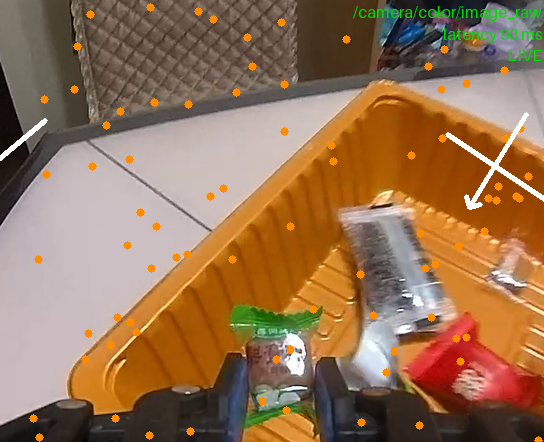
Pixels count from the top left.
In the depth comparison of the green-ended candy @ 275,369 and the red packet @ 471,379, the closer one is the green-ended candy.
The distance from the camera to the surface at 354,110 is 31.3 cm.
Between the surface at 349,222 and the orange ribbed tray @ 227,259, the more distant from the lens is the surface at 349,222.
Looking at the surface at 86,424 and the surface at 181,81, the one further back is the surface at 181,81.
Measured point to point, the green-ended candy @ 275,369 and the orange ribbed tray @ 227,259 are 10.1 cm apart.
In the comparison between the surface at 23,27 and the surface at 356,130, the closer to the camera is the surface at 356,130.
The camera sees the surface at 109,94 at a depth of 98.4 cm.
